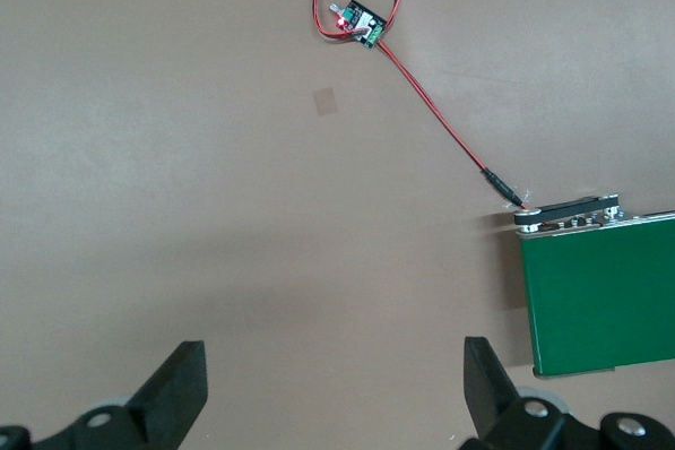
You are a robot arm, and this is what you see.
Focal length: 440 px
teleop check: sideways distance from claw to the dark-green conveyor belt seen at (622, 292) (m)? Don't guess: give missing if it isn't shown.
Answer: right by 0.28 meters
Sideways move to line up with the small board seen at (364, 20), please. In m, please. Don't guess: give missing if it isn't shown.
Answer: right by 0.01 meters
